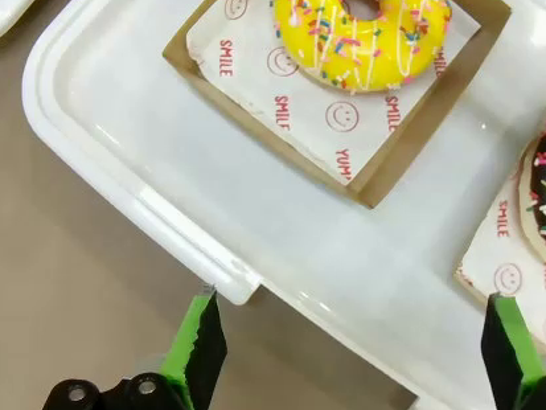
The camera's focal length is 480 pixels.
The camera depth at the surface at (x=111, y=312) is 250 millimeters.
Depth comparison of the surface at (x=23, y=187) and the surface at (x=118, y=401): the farther is the surface at (x=23, y=187).
As the crow flies, the surface at (x=455, y=158) to the surface at (x=111, y=312) is 208 millimeters.
Between the surface at (x=193, y=41) and the surface at (x=118, y=401), the distance is 193 millimeters.
The camera's distance to the surface at (x=91, y=347) comes out to 249 millimeters.
Measured from the camera, the surface at (x=455, y=158) is 251 millimeters away.
Along the camera's viewing axis, the surface at (x=193, y=41) is 242 millimeters out.
